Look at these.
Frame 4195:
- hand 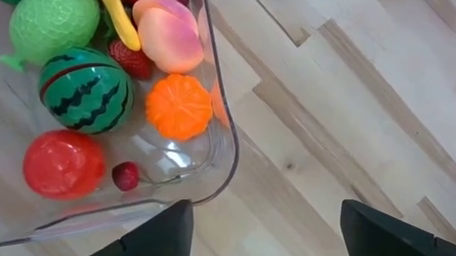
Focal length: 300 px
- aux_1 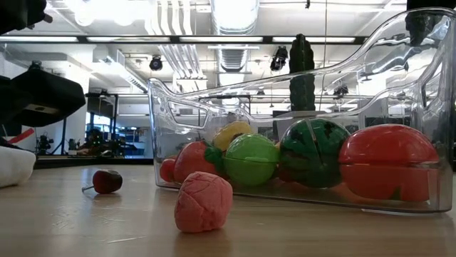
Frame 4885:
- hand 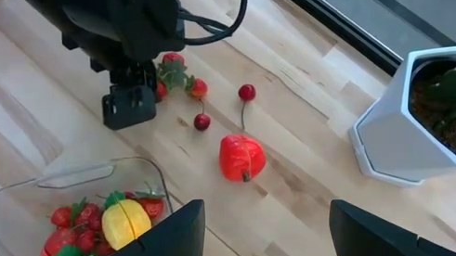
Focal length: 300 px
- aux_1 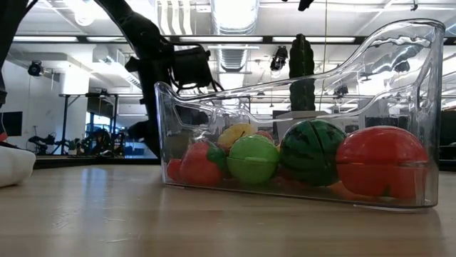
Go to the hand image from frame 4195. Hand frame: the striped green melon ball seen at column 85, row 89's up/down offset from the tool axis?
3.0 cm up.
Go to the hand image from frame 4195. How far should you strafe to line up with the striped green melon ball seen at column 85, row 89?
11.6 cm left.
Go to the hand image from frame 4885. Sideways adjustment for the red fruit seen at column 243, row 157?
1.6 cm left.
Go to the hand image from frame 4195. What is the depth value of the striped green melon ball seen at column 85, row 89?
19.7 cm.
